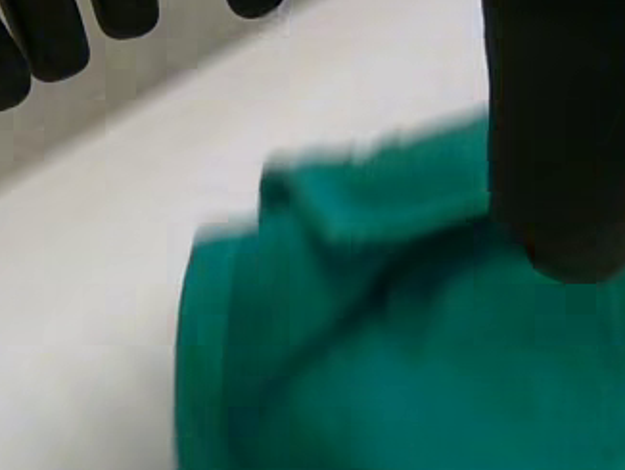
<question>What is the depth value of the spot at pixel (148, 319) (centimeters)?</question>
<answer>around 43.0 centimeters</answer>
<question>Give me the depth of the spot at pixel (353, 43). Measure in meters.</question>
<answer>around 0.645 meters</answer>
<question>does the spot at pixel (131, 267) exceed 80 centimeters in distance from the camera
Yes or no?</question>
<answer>no</answer>
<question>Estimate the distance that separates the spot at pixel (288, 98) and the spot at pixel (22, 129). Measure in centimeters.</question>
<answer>around 22.4 centimeters</answer>
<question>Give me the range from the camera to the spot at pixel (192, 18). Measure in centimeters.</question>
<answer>around 66.7 centimeters</answer>
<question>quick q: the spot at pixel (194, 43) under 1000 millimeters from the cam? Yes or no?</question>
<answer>yes</answer>
